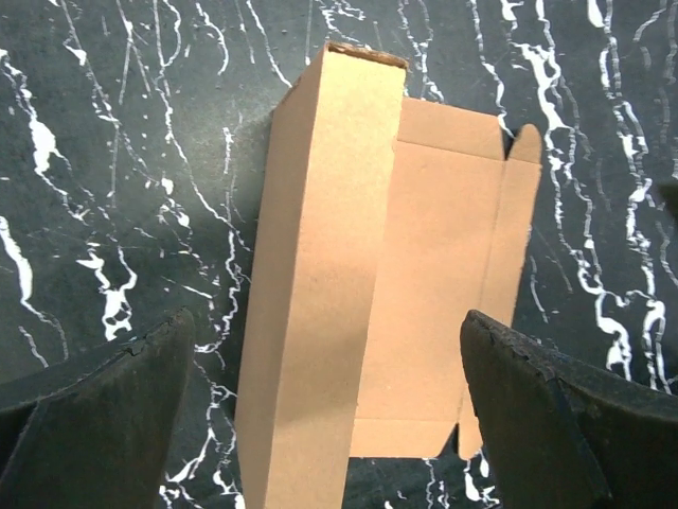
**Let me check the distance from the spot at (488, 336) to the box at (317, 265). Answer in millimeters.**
63 mm.

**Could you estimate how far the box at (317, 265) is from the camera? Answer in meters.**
0.160 m.

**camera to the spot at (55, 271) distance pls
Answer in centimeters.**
25.9 cm.

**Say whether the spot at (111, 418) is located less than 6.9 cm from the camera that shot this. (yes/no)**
No.

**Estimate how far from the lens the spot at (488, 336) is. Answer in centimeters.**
12.3 cm.

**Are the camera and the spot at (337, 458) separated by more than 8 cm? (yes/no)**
Yes.

